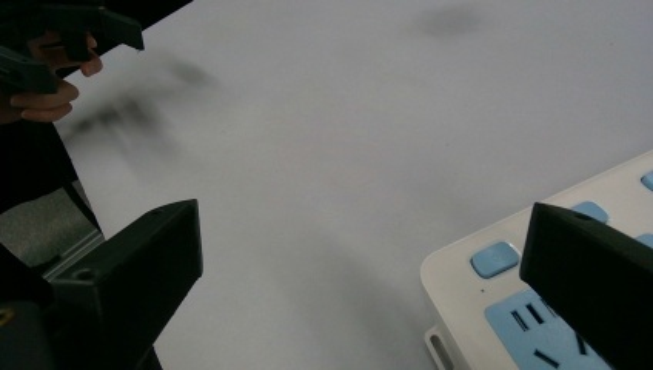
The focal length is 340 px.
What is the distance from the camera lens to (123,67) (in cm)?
45.8

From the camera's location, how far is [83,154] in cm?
34.9

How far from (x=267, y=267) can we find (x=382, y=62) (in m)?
0.203

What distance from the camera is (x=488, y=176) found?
201 mm

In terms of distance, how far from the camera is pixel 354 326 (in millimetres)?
173

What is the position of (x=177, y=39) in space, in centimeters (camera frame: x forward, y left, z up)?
(46.1, 20.5, 20.1)

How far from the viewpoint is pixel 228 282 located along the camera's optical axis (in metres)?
0.210

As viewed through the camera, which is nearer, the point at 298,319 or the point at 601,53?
the point at 298,319

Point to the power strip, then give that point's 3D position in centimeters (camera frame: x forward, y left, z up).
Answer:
[468,296], at (13.8, -5.9, -4.6)

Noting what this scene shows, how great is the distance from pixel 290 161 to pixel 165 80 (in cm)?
23.9

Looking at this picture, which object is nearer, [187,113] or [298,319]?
[298,319]

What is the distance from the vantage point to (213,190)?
0.263 m

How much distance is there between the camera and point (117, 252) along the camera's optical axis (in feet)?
0.216

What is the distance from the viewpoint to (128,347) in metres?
0.063

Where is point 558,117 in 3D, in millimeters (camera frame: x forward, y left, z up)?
(211, -148, 42)

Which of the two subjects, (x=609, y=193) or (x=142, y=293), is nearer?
(x=142, y=293)

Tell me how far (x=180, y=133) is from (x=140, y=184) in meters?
0.061

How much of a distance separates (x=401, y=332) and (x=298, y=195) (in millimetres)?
112
